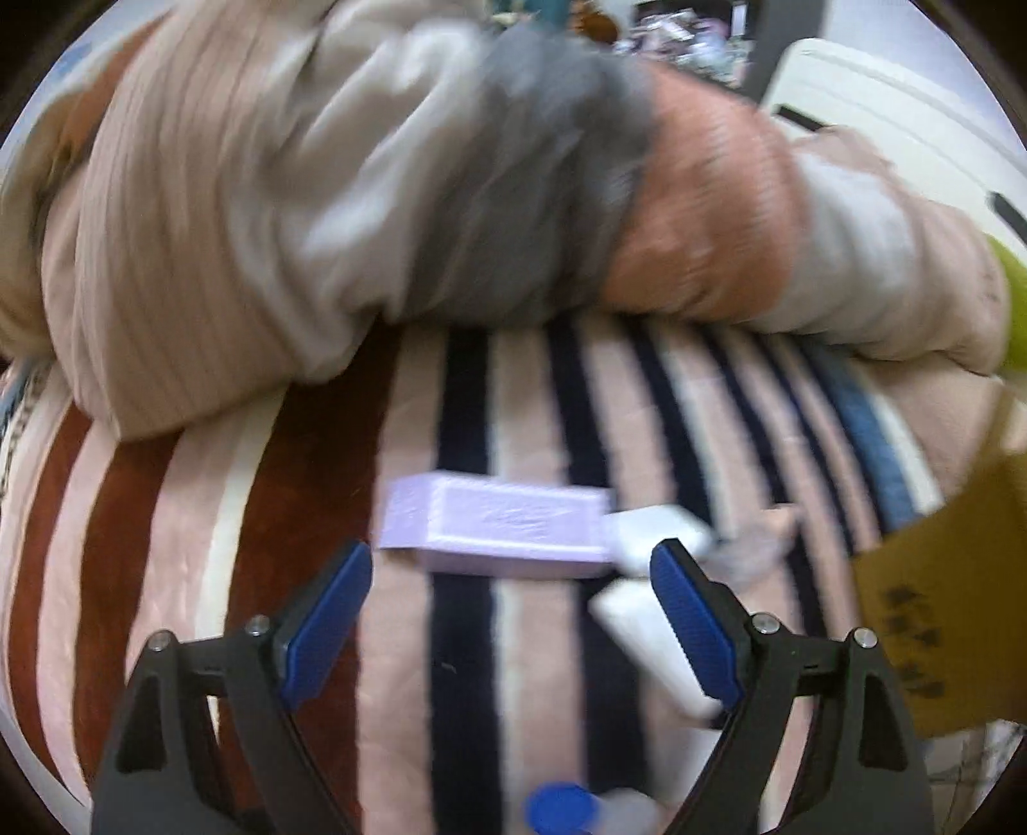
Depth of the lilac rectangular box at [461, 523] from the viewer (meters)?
0.171
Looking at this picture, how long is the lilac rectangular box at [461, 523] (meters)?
0.105
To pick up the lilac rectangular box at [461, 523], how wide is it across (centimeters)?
4.5
